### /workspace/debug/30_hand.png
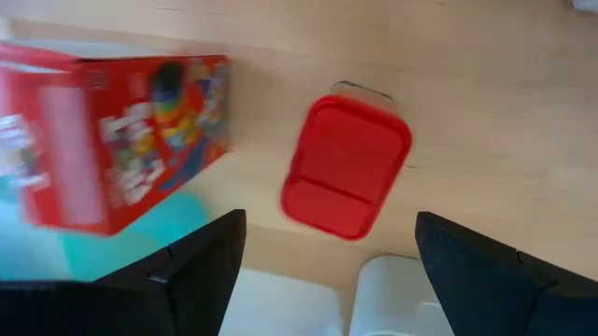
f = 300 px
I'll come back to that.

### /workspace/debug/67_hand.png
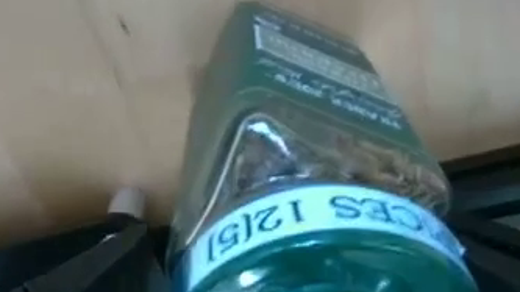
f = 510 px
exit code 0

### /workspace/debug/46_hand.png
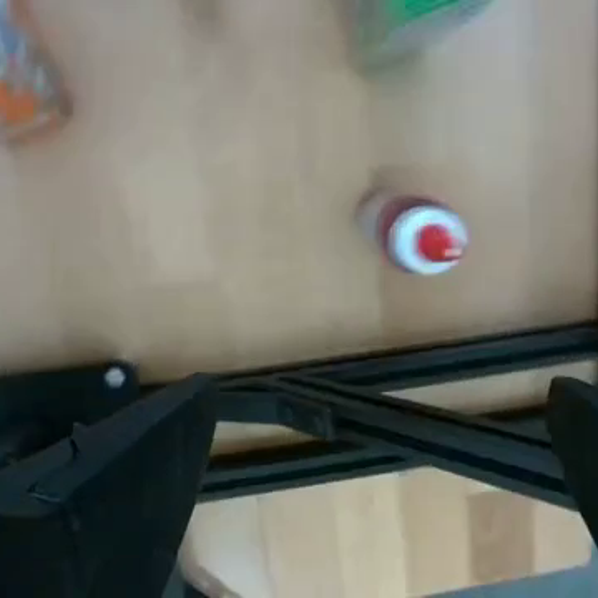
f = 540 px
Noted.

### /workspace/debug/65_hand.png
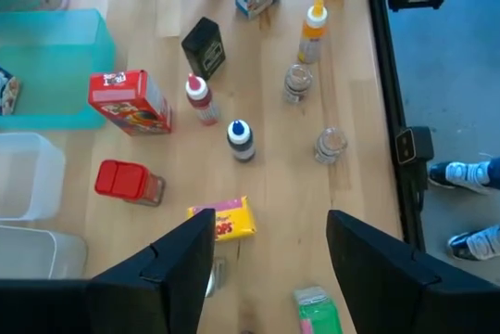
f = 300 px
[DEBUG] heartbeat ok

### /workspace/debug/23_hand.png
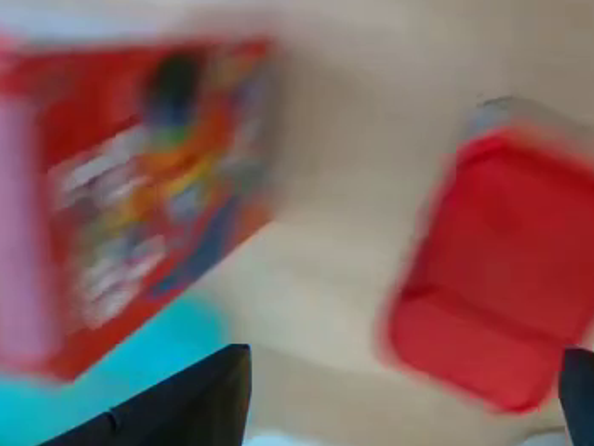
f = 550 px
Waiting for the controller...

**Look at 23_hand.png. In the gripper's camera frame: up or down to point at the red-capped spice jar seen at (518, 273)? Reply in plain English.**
Head up to aim at the red-capped spice jar seen at (518, 273).

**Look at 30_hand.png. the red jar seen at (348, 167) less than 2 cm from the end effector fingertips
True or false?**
False.

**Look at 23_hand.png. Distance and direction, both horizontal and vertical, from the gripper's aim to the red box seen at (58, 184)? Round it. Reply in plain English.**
It needs 7 cm left and 3 cm up.

